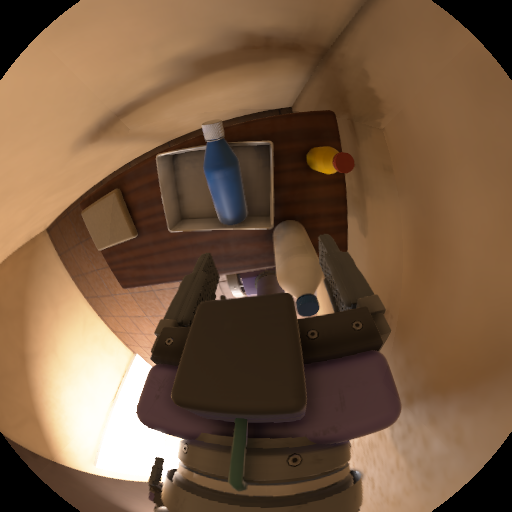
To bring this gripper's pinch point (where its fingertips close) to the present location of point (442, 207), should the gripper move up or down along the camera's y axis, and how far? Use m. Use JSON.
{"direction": "up", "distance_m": 0.069}

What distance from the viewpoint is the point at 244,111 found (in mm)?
843

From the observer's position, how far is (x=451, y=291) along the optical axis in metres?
0.160

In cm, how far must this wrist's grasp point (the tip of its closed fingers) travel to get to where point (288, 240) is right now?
21.6

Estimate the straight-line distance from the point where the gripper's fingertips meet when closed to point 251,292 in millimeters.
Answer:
1026

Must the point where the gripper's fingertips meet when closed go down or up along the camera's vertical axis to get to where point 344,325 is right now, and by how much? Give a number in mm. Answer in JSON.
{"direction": "down", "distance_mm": 25}

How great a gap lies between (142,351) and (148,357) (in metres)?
0.202

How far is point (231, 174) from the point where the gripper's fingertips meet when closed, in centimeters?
21.4

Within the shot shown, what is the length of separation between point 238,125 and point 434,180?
0.392 metres

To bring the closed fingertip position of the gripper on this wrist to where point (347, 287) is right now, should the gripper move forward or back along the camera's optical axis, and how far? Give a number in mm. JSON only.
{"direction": "back", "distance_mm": 67}

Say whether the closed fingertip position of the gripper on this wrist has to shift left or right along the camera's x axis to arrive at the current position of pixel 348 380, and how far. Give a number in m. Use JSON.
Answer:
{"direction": "right", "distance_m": 0.020}

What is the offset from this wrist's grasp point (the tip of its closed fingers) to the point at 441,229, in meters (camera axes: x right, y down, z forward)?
(0.260, -0.040, 0.015)

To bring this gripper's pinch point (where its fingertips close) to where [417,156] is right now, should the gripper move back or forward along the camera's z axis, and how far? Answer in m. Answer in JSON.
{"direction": "forward", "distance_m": 0.024}

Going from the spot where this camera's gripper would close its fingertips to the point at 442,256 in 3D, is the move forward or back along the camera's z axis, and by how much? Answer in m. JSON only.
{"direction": "forward", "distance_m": 0.020}

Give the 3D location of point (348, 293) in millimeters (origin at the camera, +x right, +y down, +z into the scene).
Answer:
(48, 19, 87)

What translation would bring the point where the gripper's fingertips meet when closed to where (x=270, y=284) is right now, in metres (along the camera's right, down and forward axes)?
(0.069, 0.150, 0.826)

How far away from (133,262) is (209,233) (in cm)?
31.7

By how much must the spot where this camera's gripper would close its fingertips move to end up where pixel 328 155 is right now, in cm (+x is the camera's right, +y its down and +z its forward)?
(11.6, -17.3, 11.3)

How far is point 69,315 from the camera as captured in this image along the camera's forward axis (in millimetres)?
1603

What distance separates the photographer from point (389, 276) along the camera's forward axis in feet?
1.174
